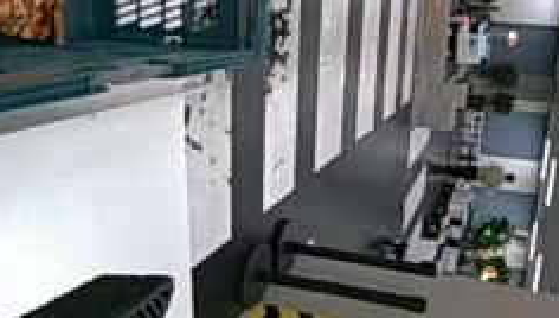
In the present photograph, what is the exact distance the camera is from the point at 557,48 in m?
11.445

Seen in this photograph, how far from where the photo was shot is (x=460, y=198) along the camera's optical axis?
1179.0 centimetres

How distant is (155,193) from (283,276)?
6.822 ft

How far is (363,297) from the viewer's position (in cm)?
242.4

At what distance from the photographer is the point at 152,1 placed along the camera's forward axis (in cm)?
47.9

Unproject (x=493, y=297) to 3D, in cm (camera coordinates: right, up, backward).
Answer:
(124.3, -81.2, -287.0)

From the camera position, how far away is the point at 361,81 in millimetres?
4087

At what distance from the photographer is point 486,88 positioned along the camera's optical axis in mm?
12164

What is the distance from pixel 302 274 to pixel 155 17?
295.8 centimetres

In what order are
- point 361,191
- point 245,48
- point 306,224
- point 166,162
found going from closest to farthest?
point 245,48
point 166,162
point 306,224
point 361,191

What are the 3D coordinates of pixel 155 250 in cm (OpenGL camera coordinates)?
(-13.9, -10.4, -63.1)

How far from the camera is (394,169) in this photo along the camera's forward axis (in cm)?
591.6

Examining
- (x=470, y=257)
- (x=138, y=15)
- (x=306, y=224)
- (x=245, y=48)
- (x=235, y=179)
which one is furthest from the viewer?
(x=470, y=257)

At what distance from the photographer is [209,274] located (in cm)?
232.8

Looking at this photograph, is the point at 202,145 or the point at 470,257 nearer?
the point at 202,145

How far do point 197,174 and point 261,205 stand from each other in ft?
2.193

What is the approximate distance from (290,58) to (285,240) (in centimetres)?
104.3

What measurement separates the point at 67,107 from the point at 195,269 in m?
1.818

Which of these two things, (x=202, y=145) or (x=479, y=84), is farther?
(x=479, y=84)

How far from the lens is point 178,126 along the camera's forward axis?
640 mm

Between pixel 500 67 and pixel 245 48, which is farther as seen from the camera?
pixel 500 67

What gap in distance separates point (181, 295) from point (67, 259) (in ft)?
0.687

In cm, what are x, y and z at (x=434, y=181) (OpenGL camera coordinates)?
(317.7, -46.8, -1022.4)
